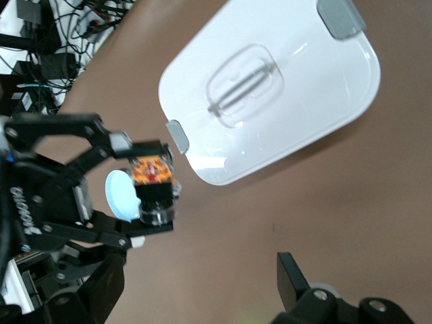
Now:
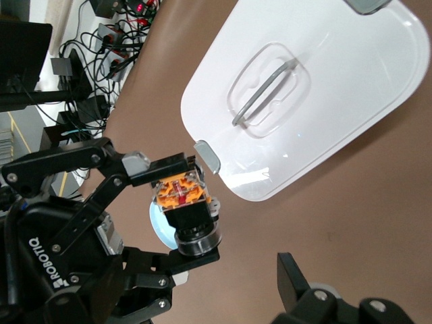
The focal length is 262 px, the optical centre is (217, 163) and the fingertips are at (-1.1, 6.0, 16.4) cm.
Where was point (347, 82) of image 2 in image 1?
[313, 92]
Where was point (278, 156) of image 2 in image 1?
[244, 147]
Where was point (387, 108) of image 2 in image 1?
[340, 121]
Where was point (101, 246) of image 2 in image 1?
[75, 203]
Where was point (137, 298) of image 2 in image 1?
[96, 253]
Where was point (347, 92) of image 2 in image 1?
[312, 101]
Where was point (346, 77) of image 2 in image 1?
[313, 88]
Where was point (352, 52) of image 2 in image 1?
[321, 68]
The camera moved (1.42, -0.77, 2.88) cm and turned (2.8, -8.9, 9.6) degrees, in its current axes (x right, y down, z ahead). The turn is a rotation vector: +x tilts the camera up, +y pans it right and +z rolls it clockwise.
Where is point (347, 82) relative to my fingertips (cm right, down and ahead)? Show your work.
In image 1: (313, 92)
Lens distortion: small
With the camera's turn undone = (313, 92) rotated by (-2.8, 8.9, -9.6) degrees = (347, 82)
Parallax in x = 347 - 347 = 0 px, too small to triangulate
Depth ~ 29.3 cm
Right of the camera ~ 14.7 cm
Down from the camera ~ -9.2 cm
From the fingertips = (right, down, depth) - fingertips = (14.7, -9.2, 29.3) - (-1.1, 6.0, 16.4) = (15.8, -15.2, 12.9) cm
Is that point where the fingertips would close? no
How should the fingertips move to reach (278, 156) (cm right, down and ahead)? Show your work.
In image 1: (244, 147)
Lens distortion: small
With the camera's turn undone = (244, 147) rotated by (-2.8, 8.9, -9.6) degrees = (284, 152)
Parallax in x = 284 - 278 = 6 px, too small to triangulate
Depth ~ 37.5 cm
Right of the camera = (x - centre x) * depth / focal length = (278 - 217) * 37.5 / 262 = 8.7 cm
Down from the camera = (y - centre y) * depth / focal length = (156 - 163) * 37.5 / 262 = -1.0 cm
From the fingertips = (right, down, depth) - fingertips = (8.7, -1.0, 37.5) - (-1.1, 6.0, 16.4) = (9.8, -7.0, 21.1) cm
Is that point where the fingertips would close? no
